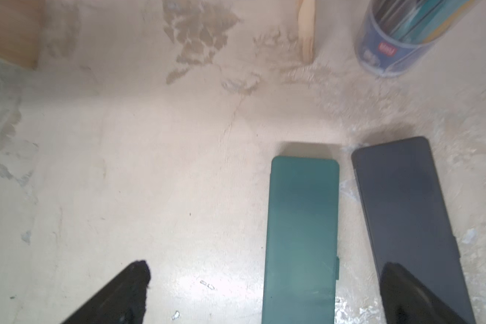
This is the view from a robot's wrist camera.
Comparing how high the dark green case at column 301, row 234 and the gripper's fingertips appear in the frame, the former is higher.
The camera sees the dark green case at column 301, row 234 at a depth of 9.9 in.
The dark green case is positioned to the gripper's right.
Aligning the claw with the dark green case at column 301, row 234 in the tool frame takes 1.4 in right and 4.2 in down.
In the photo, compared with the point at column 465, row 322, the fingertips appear higher.
